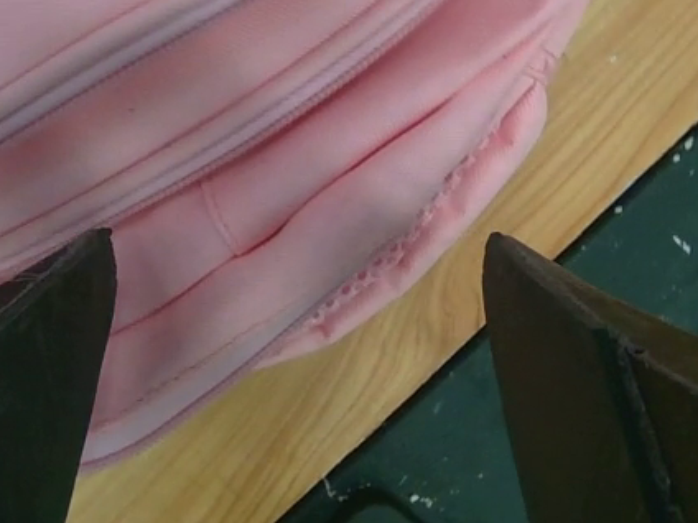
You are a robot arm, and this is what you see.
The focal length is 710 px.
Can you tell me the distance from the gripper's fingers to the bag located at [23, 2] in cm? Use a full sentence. Right now, the bag is 7.1 centimeters from the gripper tips.
